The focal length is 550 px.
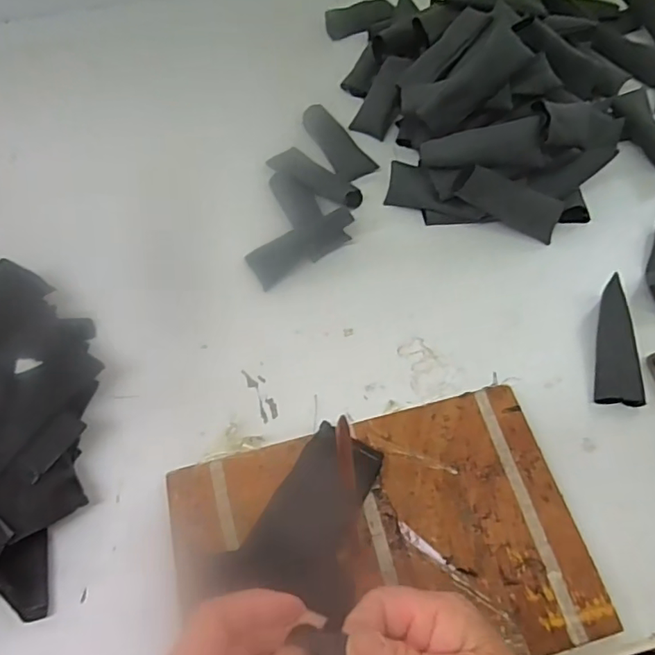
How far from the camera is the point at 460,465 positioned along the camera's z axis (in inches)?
15.88

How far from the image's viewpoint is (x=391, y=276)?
0.505m

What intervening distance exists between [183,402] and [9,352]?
0.450ft

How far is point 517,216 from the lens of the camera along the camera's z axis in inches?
20.16

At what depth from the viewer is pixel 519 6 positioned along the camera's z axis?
21.33 inches

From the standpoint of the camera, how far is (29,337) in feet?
1.435

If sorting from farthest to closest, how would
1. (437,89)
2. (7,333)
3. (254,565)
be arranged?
1. (437,89)
2. (7,333)
3. (254,565)

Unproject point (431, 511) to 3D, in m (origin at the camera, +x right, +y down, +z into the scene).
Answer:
(0.074, 0.130, 0.388)

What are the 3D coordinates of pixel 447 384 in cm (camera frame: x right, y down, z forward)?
(9.9, 4.7, 45.1)

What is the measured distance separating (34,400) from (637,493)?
0.447 metres

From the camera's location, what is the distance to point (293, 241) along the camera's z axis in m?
0.527

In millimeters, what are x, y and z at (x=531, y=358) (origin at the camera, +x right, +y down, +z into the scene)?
(173, 26, 459)

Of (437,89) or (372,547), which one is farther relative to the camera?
(437,89)

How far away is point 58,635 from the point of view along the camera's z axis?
367 mm

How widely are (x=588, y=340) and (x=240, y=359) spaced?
0.297 m

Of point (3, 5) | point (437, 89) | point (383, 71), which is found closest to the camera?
point (437, 89)

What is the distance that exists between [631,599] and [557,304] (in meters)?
0.234

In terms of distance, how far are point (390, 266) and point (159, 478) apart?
26.9 centimetres

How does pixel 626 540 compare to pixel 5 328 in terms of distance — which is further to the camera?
pixel 5 328

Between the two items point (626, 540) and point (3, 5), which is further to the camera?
point (3, 5)

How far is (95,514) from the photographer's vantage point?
1.321 ft

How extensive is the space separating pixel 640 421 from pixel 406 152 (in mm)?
350

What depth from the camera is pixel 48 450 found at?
39.7 cm
